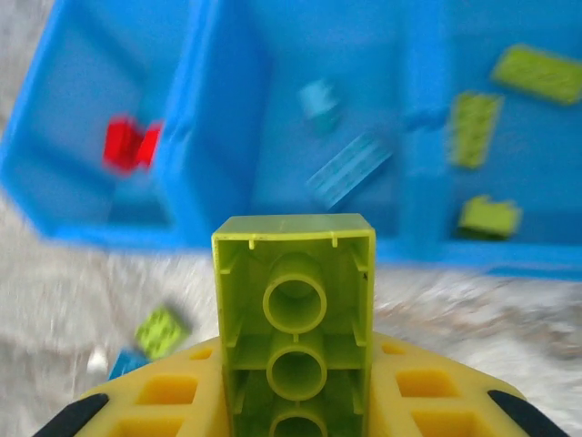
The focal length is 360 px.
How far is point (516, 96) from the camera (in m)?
0.293
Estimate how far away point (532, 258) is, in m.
0.208
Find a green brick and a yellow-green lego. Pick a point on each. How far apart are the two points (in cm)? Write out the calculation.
Green brick: at (296, 273), depth ≈ 7.0 cm
Yellow-green lego: at (548, 76), depth ≈ 27.9 cm
Offset across the image ≈ 23.8 cm
Depth offset = 27.9 - 7.0 = 20.9 cm
Straight-line distance = sqrt(offset across the image^2 + depth offset^2) = sqrt(23.8^2 + 20.9^2) = 31.7 cm
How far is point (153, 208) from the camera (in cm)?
34.7
